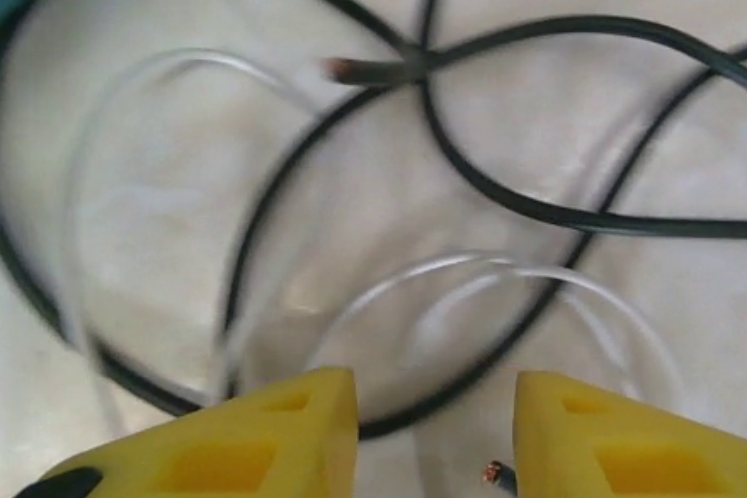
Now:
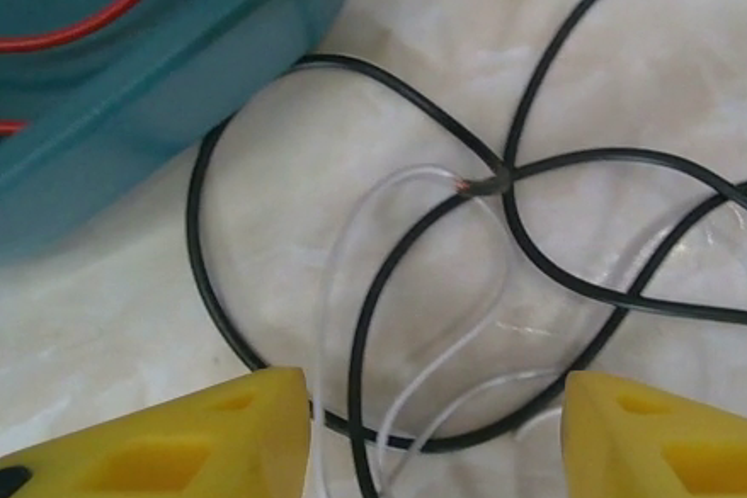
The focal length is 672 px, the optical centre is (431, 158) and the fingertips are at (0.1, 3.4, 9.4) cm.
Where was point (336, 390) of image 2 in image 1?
[212, 372]
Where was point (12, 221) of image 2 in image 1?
out of view
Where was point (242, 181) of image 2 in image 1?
[53, 101]
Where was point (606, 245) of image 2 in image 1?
[562, 148]
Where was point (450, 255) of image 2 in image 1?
[352, 179]
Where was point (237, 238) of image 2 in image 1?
[52, 184]
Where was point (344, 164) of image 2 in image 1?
[195, 65]
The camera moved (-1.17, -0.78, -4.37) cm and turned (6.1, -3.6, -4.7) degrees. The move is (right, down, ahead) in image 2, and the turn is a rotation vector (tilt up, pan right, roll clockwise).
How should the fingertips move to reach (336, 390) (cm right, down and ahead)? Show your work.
Match in image 1: (212, 372)
Lens distortion: small
With the camera's turn undone = (212, 372) rotated by (-6.1, 3.6, 4.7) degrees = (230, 431)
Parallax in x = 230 - 336 = -106 px
Pixels from centre = 230 - 431 = -201 px
Depth = (focal length * move right - pixels from centre * move ahead) / parallax = (672 * (-1.17) - (-201) * (-4.37)) / (-106) = (-786.24 - 878.37) / (-106) = -1664.61 / (-106) = 15.7 cm
Right of the camera = (x - centre x) * depth / focal length = (336 - 431) * 15.7 / 672 = -2.2 cm
Down from the camera = (y - centre y) * depth / focal length = (390 - 158) * 15.7 / 672 = 5.4 cm
From the fingertips = (right, down, depth) - fingertips = (-2.2, 5.4, 15.7) - (0.1, 3.4, 9.4) = (-2.3, 2.0, 6.3) cm
Would the fingertips close on that exact spot? no
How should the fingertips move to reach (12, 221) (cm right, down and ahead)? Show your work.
Match in image 1: out of view, so can't triangulate
Depth by eye: about 11.2 cm
Right of the camera = (x - centre x) * depth / focal length = (12 - 431) * 11.2 / 672 = -7.0 cm
Down from the camera = (y - centre y) * depth / focal length = (221 - 158) * 11.2 / 672 = 1.0 cm
From the fingertips = (right, down, depth) - fingertips = (-7.0, 1.0, 11.2) - (0.1, 3.4, 9.4) = (-7.1, -2.4, 1.8) cm
Would the fingertips close on that exact spot? no
